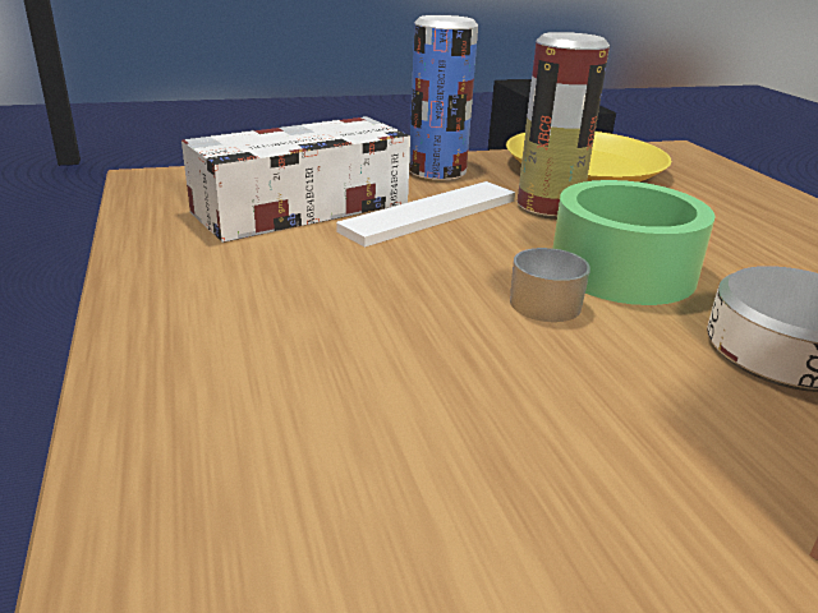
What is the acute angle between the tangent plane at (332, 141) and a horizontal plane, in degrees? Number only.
2
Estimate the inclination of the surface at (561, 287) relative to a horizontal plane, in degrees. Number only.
89
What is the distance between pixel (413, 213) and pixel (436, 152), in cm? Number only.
9.9
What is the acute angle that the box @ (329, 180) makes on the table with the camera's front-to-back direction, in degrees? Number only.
54
